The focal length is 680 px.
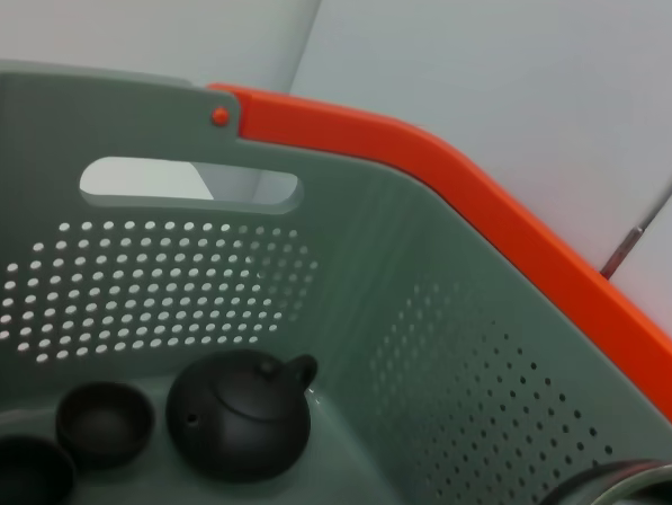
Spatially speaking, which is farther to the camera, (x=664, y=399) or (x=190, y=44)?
(x=190, y=44)

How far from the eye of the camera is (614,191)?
12.65 inches

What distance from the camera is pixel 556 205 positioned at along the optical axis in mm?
349

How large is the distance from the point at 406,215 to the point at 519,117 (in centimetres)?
8.2

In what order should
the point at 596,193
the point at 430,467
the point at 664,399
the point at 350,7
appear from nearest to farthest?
1. the point at 664,399
2. the point at 596,193
3. the point at 430,467
4. the point at 350,7

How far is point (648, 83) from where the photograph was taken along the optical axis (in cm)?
31.1

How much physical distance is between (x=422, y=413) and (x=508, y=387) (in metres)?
0.064

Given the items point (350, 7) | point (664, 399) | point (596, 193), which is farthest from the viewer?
point (350, 7)

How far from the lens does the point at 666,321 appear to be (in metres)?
0.293

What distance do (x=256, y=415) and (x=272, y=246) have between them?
0.090 meters

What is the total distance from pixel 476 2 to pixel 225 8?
0.259 meters

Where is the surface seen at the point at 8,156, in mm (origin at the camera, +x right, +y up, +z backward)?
(-127, 37, -270)

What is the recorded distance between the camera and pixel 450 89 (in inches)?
17.04

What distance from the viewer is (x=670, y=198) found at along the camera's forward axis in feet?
0.970

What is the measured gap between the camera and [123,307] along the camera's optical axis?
0.355m

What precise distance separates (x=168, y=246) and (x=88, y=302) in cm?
4.7

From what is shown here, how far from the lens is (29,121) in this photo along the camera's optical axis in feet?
0.877

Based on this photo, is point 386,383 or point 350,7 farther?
point 350,7

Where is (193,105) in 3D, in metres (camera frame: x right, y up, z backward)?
(-0.063, 0.065, -0.304)

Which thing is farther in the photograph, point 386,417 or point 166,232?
point 386,417

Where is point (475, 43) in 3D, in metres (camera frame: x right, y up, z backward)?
(0.085, 0.128, -0.419)

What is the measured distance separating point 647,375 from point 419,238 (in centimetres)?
14.2

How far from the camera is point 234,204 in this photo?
1.164 feet
